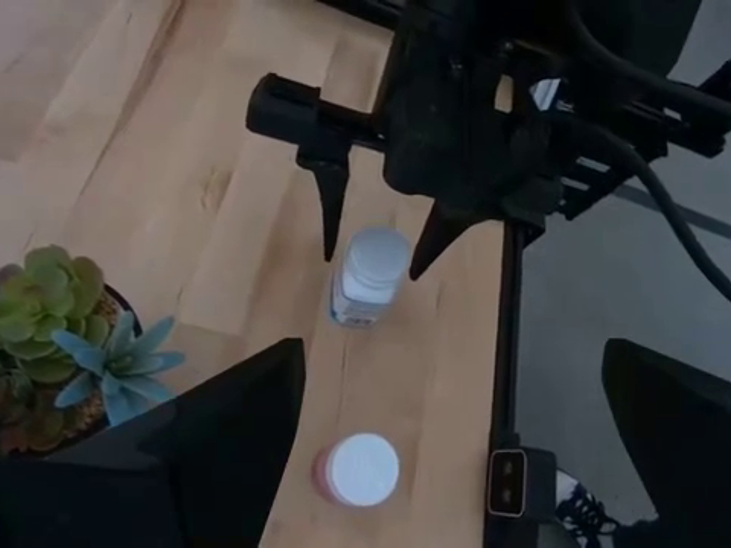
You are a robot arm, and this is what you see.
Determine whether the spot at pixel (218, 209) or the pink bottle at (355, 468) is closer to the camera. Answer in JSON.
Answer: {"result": "pink bottle at (355, 468)"}
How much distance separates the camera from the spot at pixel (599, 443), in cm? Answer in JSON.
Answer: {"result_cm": 128.6}
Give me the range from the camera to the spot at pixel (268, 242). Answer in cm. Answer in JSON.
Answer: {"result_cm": 39.7}
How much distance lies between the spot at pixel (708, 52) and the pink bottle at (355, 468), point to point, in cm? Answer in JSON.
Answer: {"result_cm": 261.9}
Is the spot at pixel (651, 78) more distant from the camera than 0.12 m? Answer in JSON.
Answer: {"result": true}
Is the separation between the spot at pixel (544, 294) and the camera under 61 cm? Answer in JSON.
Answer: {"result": false}
